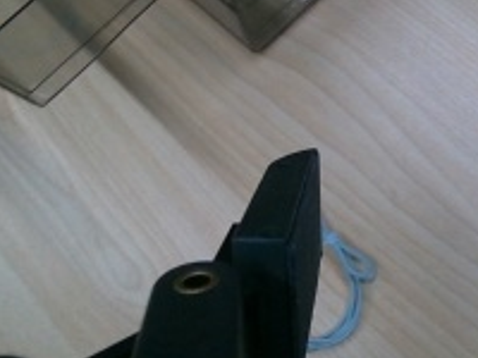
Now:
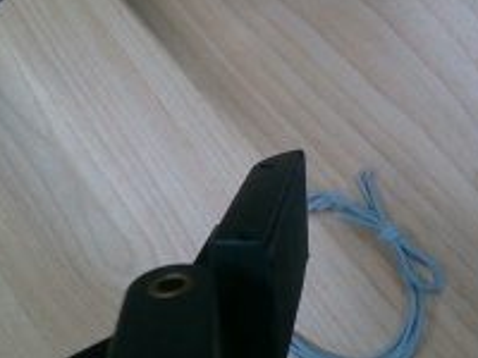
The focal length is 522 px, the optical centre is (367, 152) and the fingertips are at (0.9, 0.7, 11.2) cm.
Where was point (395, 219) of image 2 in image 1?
[335, 229]
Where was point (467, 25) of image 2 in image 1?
[380, 86]
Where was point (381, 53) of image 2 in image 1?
[319, 112]
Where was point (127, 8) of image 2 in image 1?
[128, 92]
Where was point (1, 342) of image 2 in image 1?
[39, 353]
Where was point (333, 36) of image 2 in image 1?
[283, 102]
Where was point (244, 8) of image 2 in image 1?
[216, 86]
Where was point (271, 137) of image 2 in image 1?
[241, 178]
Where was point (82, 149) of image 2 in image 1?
[97, 199]
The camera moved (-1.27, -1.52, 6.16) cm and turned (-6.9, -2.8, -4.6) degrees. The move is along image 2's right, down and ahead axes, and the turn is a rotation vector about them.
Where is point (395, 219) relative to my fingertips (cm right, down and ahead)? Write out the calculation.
Same point in image 1: (335, 229)
Lens distortion: small
Corrected for the turn = (335, 229) rotated by (6.9, 2.8, 4.6) degrees = (357, 164)
Parallax in y = 164 - 219 = -55 px
Pixels from centre = 164 - 152 = 12 px
Depth = (focal length * move down - pixels from centre * move ahead) / parallax = (522 * (-1.52) - 12 * 6.16) / (-55) = (-793.44 - 73.92) / (-55) = -867.36 / (-55) = 15.8 cm
Right of the camera = (x - centre x) * depth / focal length = (395 - 367) * 15.8 / 522 = 0.8 cm
Down from the camera = (y - centre y) * depth / focal length = (219 - 152) * 15.8 / 522 = 2.0 cm
From the fingertips = (right, down, depth) - fingertips = (0.8, 2.0, 15.8) - (0.9, 0.7, 11.2) = (-0.1, 1.3, 4.6) cm
If I closed now, would that point be between the fingertips? no
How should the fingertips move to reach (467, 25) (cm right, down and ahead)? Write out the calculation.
Same point in image 1: (380, 86)
Lens distortion: small
Corrected for the turn = (380, 86) rotated by (6.9, 2.8, 4.6) degrees = (414, 23)
Parallax in x = 414 - 467 = -53 px
Pixels from centre = 414 - 367 = 47 px
Depth = (focal length * move right - pixels from centre * move ahead) / parallax = (522 * (-1.27) - 47 * 6.16) / (-53) = (-662.94 - 289.52) / (-53) = -952.46 / (-53) = 18.0 cm
Right of the camera = (x - centre x) * depth / focal length = (467 - 367) * 18.0 / 522 = 3.4 cm
Down from the camera = (y - centre y) * depth / focal length = (25 - 152) * 18.0 / 522 = -4.4 cm
From the fingertips = (right, down, depth) - fingertips = (3.4, -4.4, 18.0) - (0.9, 0.7, 11.2) = (2.5, -5.1, 6.8) cm
If I closed now, would that point be between the fingertips? no
